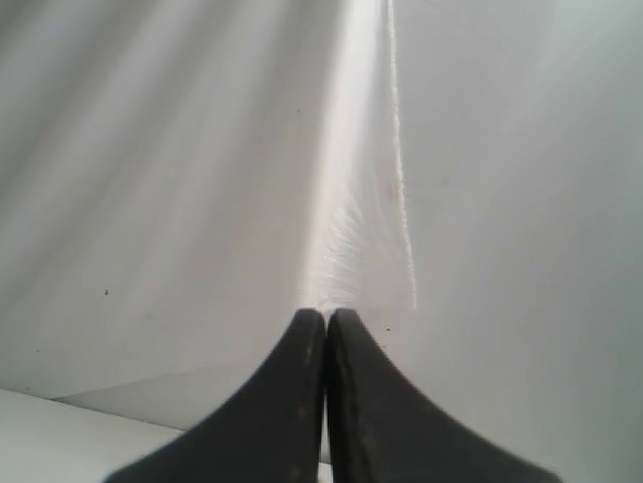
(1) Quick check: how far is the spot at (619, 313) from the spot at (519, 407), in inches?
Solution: Estimated: 6.2 inches.
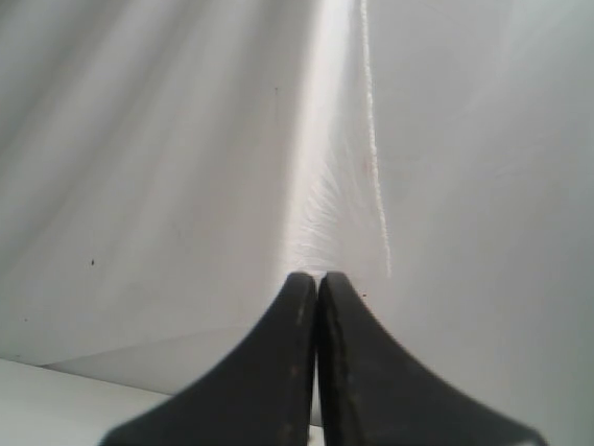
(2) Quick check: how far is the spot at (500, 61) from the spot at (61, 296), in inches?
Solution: Estimated: 25.4 inches.
